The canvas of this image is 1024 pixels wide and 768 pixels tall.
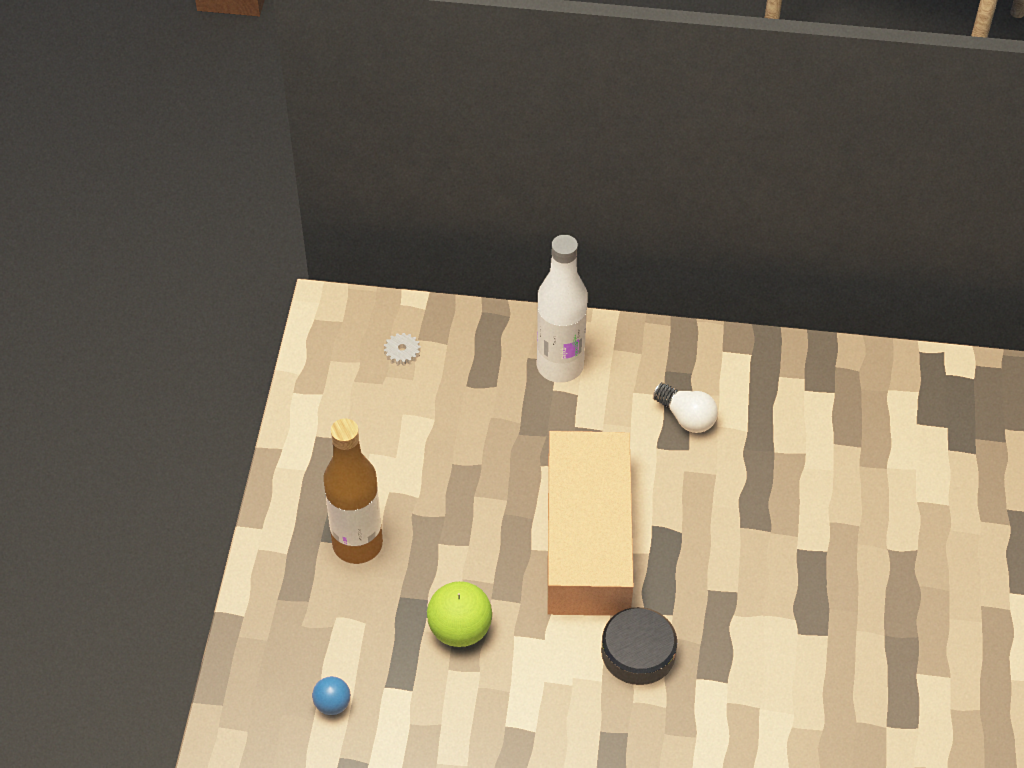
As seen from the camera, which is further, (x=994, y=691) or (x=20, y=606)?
(x=20, y=606)

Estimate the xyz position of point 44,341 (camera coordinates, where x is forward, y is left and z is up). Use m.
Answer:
(3.343, 0.802, 0.073)

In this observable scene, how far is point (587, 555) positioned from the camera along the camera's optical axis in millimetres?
2221

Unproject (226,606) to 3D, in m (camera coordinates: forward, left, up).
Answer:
(2.257, 0.331, -0.258)

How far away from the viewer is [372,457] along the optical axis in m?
2.382

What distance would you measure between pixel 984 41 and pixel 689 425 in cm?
56.8

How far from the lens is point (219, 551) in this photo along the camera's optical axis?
309.3 centimetres

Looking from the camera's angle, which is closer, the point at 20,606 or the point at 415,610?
the point at 415,610

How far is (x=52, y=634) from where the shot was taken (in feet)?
9.852

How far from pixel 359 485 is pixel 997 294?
35.73 inches

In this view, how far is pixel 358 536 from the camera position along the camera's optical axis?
2245mm

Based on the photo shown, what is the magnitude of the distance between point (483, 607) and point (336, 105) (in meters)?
0.660

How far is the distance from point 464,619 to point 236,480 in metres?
1.078

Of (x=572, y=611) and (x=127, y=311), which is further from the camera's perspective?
(x=127, y=311)

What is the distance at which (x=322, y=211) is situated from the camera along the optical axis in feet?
8.436

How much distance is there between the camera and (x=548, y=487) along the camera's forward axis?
2332 millimetres

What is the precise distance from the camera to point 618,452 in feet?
7.566
